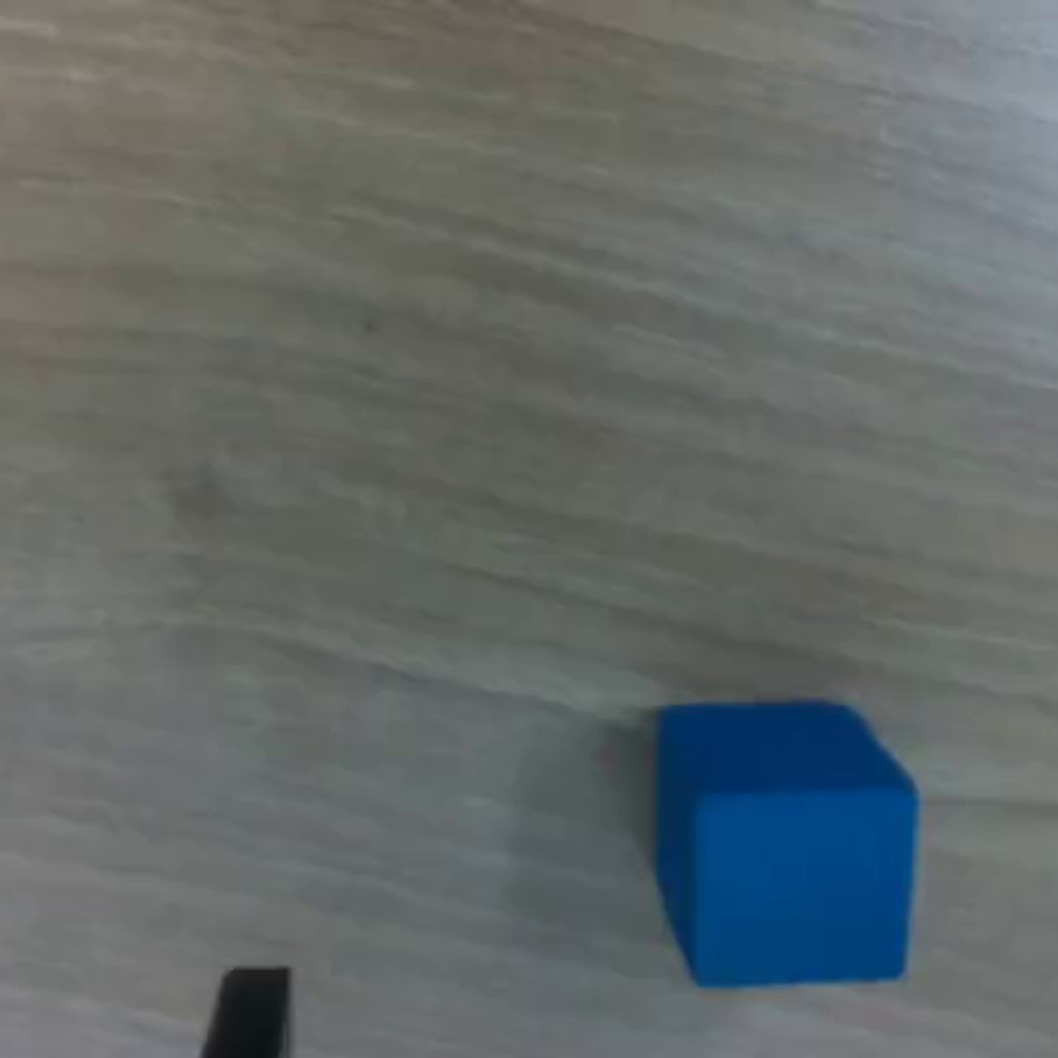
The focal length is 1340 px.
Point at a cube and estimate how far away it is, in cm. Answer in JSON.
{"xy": [785, 810], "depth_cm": 15.5}
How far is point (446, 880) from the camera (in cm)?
18.5
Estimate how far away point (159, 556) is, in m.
0.170
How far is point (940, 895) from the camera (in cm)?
18.7
